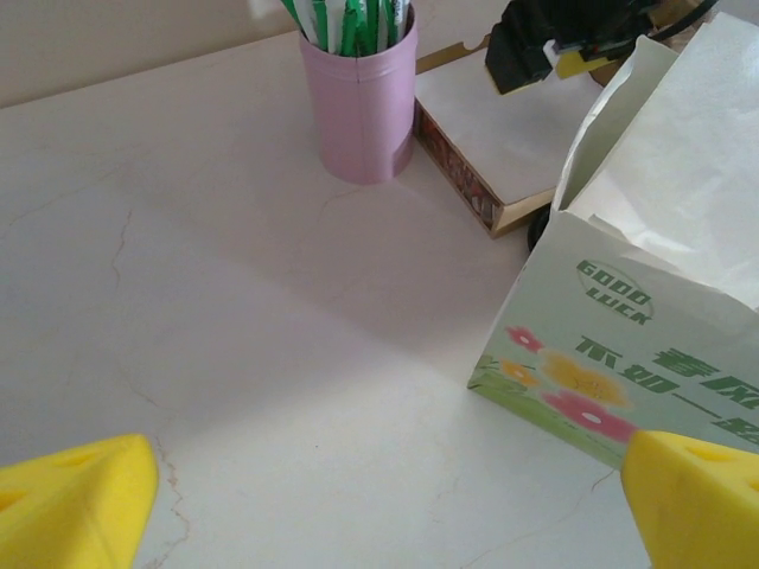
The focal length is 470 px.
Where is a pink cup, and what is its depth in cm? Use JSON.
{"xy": [362, 95], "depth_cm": 40.0}
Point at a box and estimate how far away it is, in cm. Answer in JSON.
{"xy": [610, 344], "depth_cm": 21.1}
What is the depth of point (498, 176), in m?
0.461
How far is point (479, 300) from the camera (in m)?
0.437
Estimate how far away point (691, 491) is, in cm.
7.4
